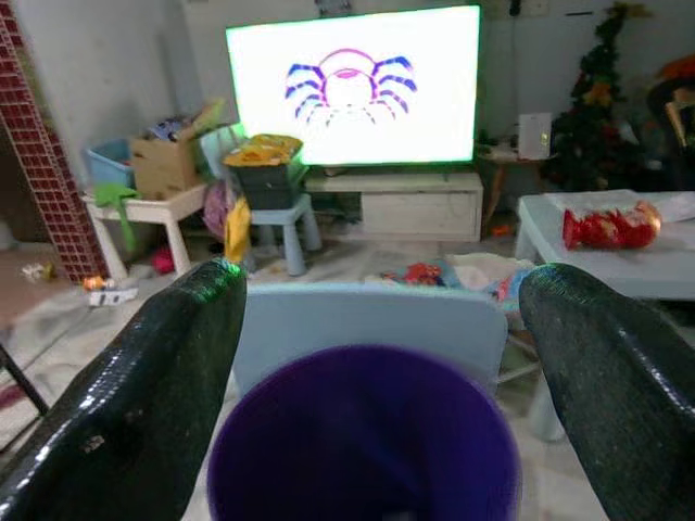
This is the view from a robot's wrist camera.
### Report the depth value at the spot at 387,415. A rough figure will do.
Roughly 55 cm.

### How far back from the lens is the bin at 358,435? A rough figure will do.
Roughly 57 cm.

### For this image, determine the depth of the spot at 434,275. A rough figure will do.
Roughly 150 cm.

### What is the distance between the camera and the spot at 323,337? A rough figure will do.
Roughly 58 cm.

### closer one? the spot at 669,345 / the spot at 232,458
The spot at 669,345.

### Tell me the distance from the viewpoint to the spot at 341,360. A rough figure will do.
Roughly 53 cm.

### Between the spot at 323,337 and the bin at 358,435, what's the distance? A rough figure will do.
Roughly 14 cm.

